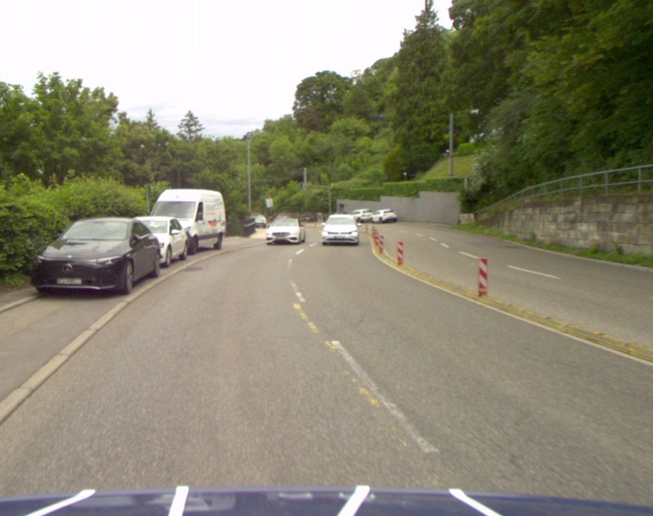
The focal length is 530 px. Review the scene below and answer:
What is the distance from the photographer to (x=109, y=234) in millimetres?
11979

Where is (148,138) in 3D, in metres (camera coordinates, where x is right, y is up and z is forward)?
(-15.58, 10.35, 43.51)

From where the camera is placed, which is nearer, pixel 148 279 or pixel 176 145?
pixel 148 279

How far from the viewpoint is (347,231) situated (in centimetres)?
2889

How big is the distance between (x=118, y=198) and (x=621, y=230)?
1559cm

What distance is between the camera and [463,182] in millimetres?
53810

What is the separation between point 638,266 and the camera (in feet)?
58.6

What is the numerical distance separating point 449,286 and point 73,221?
924 centimetres

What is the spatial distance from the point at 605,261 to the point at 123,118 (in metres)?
41.6

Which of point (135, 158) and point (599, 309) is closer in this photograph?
point (599, 309)

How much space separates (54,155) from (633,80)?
74.5 ft

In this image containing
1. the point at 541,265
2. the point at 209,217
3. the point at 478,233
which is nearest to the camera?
the point at 541,265

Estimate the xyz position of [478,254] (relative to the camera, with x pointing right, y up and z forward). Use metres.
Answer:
(5.31, 0.21, 22.87)

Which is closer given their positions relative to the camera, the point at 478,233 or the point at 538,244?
the point at 538,244

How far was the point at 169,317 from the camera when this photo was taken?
841cm

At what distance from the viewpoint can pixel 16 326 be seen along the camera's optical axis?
279 inches

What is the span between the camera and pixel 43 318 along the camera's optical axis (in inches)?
303

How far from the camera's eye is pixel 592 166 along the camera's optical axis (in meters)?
25.6

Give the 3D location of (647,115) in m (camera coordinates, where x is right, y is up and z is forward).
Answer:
(9.48, 4.56, 19.77)

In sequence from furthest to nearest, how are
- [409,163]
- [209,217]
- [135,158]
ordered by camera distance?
[409,163]
[135,158]
[209,217]

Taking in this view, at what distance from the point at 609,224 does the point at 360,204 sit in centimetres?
5735

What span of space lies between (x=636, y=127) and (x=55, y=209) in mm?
18087

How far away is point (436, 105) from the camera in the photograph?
76.7m
